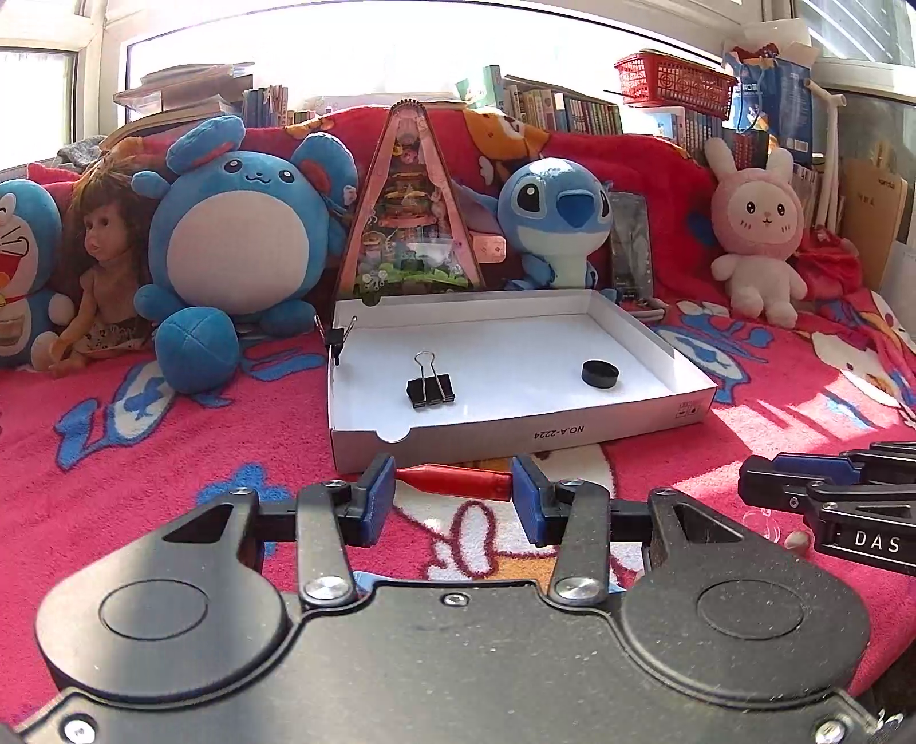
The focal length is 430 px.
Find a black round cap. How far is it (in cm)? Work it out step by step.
Position in the image: (600, 375)
Edge pixels: (581, 369), (617, 379)
Size in pixels = √((617 − 581)² + (379 − 369)²) = 37 px
Physical size ≈ 3.3 cm
Depth = focal length × physical size ÷ size in pixels = 430 × 3.3 ÷ 37 = 38.4 cm
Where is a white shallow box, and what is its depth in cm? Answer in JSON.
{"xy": [693, 400], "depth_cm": 30.3}
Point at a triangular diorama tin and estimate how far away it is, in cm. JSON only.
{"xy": [410, 217], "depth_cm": 44.8}
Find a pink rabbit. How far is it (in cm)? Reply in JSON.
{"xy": [755, 229], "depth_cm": 51.1}
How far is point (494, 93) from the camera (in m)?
0.520
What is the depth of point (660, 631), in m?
0.046
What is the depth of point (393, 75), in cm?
63.3
